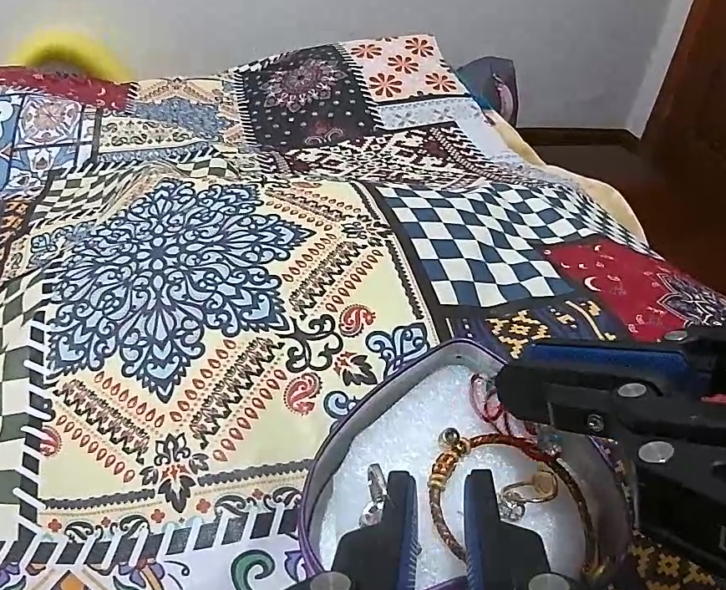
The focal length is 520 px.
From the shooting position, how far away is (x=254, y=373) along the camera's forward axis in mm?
195

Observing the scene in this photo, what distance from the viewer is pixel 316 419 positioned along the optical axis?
18.9cm

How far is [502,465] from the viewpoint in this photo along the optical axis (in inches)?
6.23

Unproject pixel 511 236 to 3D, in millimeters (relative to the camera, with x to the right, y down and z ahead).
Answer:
(88, -36, 300)

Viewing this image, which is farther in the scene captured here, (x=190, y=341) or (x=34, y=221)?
(x=34, y=221)

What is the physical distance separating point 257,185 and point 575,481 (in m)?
0.219

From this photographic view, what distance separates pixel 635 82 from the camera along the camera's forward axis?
1.749 metres

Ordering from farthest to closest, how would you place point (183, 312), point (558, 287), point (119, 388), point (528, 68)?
point (528, 68) → point (558, 287) → point (183, 312) → point (119, 388)

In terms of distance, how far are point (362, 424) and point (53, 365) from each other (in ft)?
0.441

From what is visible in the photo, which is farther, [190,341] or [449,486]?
[190,341]

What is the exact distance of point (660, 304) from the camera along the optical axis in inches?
9.66

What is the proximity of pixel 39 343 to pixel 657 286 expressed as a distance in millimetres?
318

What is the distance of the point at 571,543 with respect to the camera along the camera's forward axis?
0.136 meters

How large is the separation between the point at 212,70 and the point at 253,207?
1.132 metres

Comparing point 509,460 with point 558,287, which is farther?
point 558,287

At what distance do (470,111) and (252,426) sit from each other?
20.46 inches

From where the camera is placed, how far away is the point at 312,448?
0.182 m

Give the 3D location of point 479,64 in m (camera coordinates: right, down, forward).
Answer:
(0.296, -0.645, 1.299)

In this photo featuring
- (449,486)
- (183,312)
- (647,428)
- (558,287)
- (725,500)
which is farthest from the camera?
(558,287)

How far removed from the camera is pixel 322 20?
1.217 m

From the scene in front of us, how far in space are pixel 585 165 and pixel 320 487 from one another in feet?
6.241

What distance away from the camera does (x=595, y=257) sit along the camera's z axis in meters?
0.288

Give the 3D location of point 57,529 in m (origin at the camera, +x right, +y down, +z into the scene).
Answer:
(-0.109, 0.074, 0.140)
